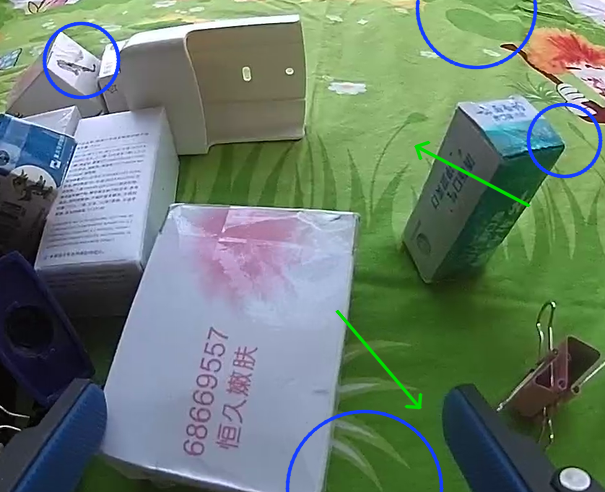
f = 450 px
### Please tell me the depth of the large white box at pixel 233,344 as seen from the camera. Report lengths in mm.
~120 millimetres

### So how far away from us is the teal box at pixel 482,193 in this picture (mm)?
~124 millimetres

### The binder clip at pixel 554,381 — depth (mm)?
~120 millimetres

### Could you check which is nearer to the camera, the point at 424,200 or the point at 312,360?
the point at 312,360

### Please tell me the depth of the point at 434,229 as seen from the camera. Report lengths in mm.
~152 millimetres

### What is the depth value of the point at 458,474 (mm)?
~129 millimetres

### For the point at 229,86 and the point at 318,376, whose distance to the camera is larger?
the point at 229,86

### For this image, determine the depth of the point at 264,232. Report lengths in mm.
~142 millimetres

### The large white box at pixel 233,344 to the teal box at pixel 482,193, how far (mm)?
~84 millimetres

